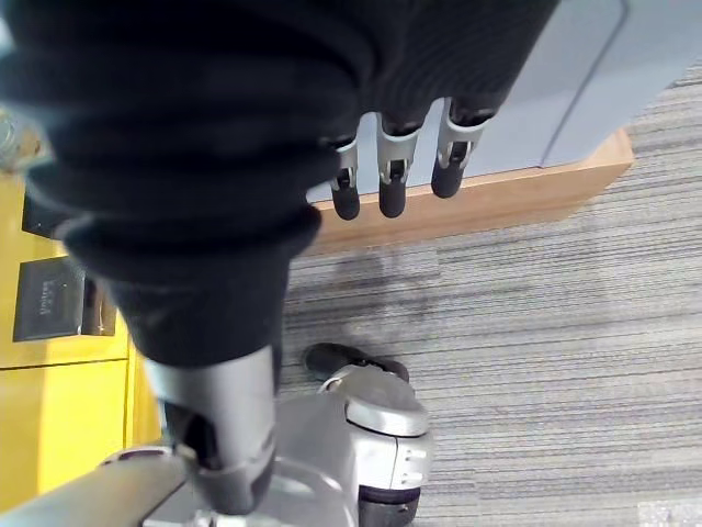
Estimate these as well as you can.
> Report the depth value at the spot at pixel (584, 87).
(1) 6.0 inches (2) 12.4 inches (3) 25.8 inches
(2) 12.4 inches
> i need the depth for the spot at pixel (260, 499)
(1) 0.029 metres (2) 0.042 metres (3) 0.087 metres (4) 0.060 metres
(3) 0.087 metres
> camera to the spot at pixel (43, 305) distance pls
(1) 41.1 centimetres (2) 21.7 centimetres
(1) 41.1 centimetres
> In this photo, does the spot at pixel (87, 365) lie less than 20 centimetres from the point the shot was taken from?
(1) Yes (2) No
(2) No
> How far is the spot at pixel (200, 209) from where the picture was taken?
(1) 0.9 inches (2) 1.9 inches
(2) 1.9 inches
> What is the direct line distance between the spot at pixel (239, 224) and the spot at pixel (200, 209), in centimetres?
0.6 centimetres
